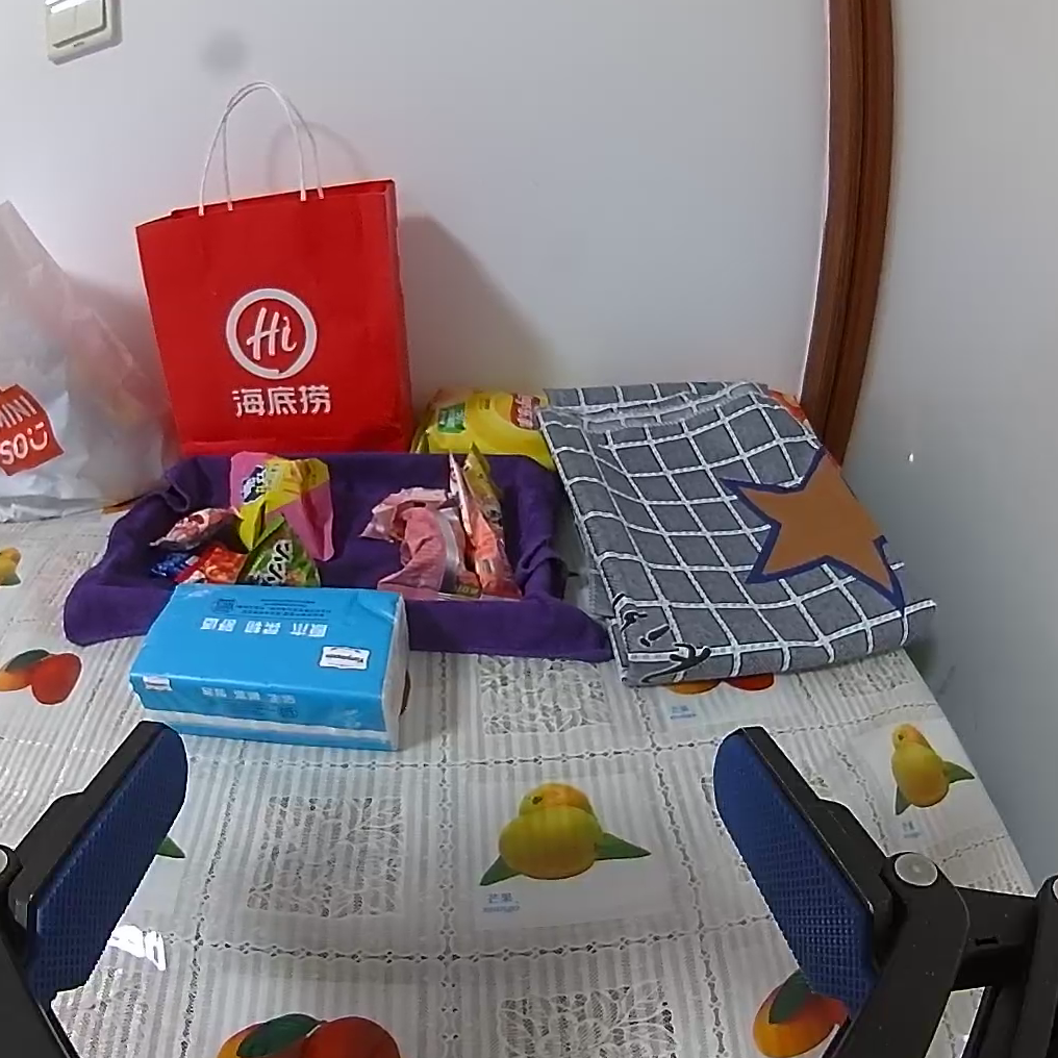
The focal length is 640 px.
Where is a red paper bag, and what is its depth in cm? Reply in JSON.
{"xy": [273, 297], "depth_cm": 50.5}
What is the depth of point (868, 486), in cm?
60.6
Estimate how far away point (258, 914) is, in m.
0.270
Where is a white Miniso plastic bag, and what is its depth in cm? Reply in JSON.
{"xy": [42, 404], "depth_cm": 50.4}
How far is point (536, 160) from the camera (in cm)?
54.2
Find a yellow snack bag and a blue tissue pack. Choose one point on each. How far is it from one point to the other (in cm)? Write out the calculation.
Yellow snack bag: pixel (493, 423), depth ≈ 60.5 cm
Blue tissue pack: pixel (256, 663), depth ≈ 34.1 cm
Gap across the image ≈ 23.5 cm
Depth gap = 60.5 - 34.1 = 26.4 cm
Straight-line distance = sqrt(gap across the image^2 + depth gap^2) = sqrt(23.5^2 + 26.4^2) = 35.3 cm
